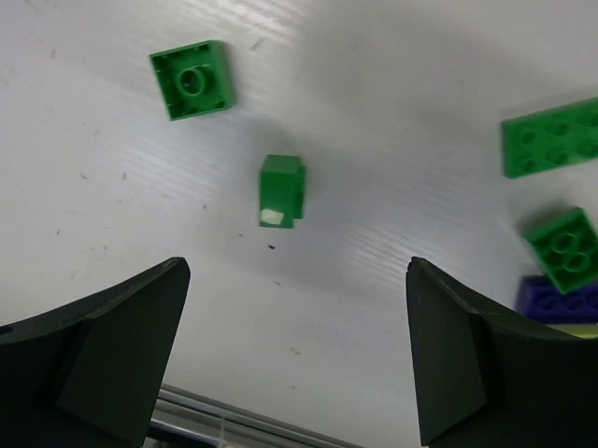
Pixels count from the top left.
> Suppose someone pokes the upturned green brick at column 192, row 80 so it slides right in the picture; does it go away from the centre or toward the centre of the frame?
Toward the centre
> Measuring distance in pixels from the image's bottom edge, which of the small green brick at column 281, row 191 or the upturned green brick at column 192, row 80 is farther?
The upturned green brick
